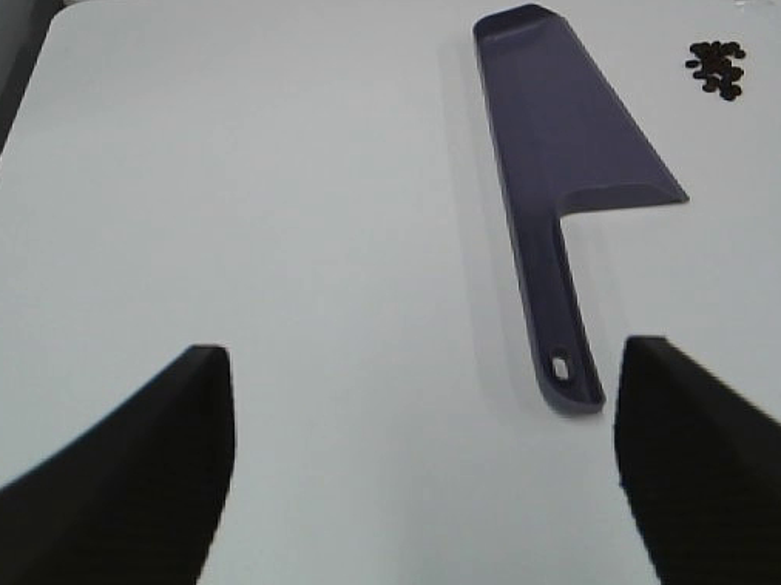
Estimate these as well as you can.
Compute the lateral displacement of the dustpan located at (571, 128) from the center of the fingertips. Give it in cm. Number only. Count right as positive. Answer: +10.9
Quick one: depth of the dustpan in cm? Number only. Answer: 52.1
